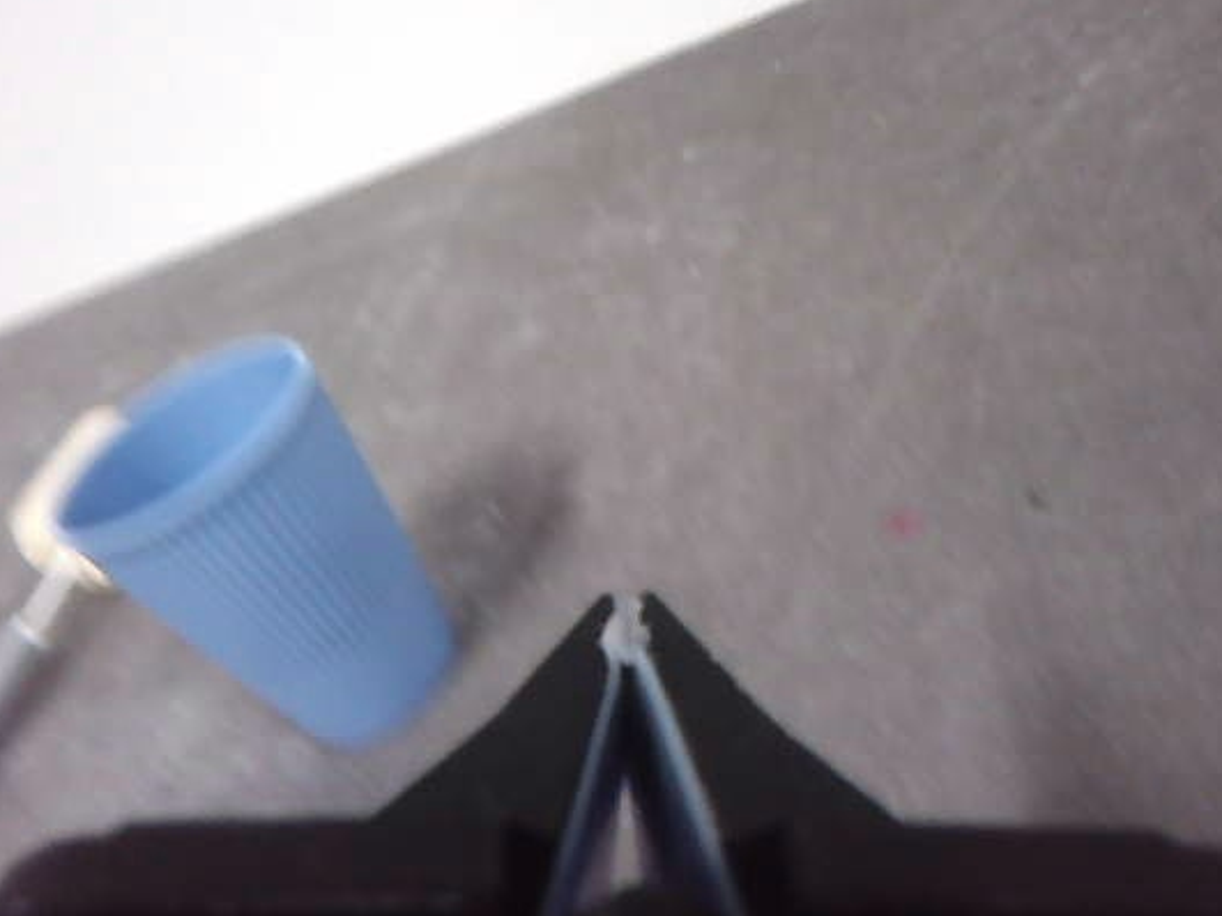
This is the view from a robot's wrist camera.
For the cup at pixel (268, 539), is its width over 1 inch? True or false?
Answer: true
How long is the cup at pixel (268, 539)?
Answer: 5.0 inches, roughly.
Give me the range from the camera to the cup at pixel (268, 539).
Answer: About 10.9 inches.
